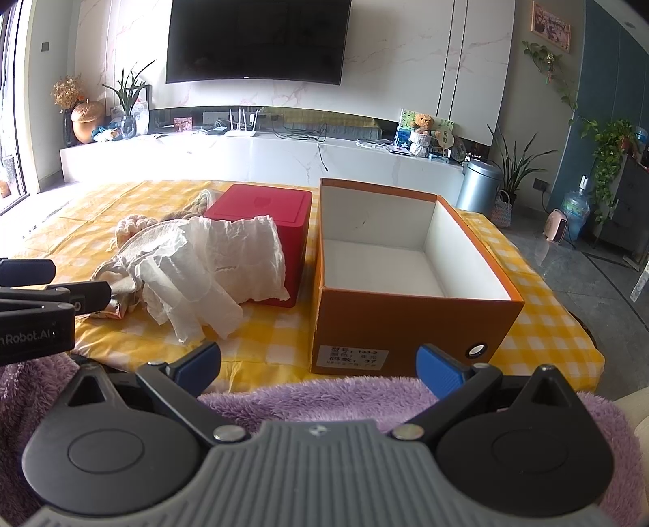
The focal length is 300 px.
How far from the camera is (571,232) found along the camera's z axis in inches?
74.19

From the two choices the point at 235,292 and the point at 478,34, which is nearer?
the point at 235,292

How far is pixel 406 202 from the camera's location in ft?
1.598

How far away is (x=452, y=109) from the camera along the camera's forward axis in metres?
1.730

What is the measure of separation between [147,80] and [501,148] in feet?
8.725

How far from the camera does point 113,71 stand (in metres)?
1.514

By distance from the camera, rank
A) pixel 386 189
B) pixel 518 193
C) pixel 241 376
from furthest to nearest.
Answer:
1. pixel 518 193
2. pixel 386 189
3. pixel 241 376

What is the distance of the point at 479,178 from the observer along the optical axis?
5.164 feet

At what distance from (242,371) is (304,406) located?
0.107m

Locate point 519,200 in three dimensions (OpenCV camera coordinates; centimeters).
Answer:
(165.4, -60.3, 207.7)

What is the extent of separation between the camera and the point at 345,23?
4.478 feet

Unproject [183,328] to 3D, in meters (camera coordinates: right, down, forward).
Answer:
(-0.144, 0.059, 0.298)

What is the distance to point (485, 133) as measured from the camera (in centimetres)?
179.7

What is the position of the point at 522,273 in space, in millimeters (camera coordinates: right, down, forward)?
(416, 1, 524)

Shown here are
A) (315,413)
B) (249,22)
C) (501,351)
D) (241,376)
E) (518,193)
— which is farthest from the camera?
(518,193)

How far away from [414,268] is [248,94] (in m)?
1.842

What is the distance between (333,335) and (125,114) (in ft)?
7.453

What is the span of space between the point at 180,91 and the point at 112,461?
231.9cm

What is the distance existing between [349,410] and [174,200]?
0.600 meters

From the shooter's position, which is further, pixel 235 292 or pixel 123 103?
pixel 123 103

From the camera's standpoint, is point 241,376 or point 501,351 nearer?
point 241,376

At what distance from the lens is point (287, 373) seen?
0.969 ft

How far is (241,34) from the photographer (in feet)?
4.637
